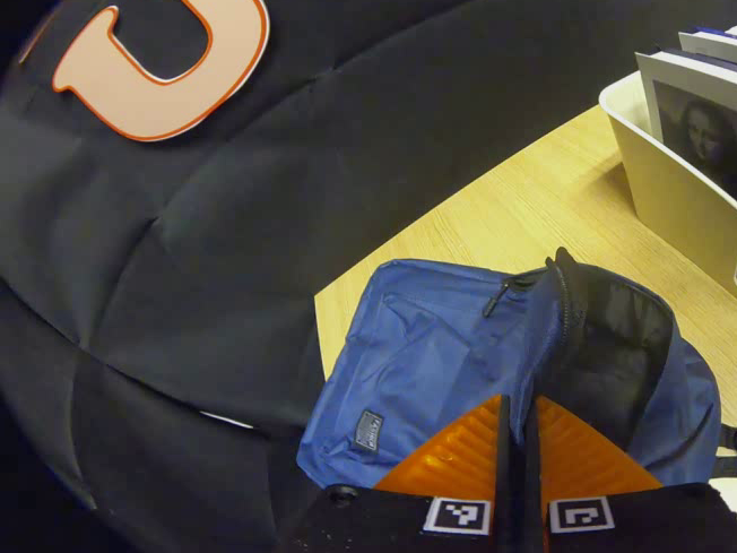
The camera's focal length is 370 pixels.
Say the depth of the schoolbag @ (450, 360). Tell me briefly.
The camera is separated from the schoolbag @ (450, 360) by 34.2cm.
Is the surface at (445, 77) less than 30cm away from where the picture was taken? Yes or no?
No
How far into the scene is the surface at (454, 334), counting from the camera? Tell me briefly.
The surface at (454, 334) lies at roughly 35.2cm from the camera.
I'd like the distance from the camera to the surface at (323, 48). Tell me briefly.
The surface at (323, 48) appears at a camera distance of 36.6cm.
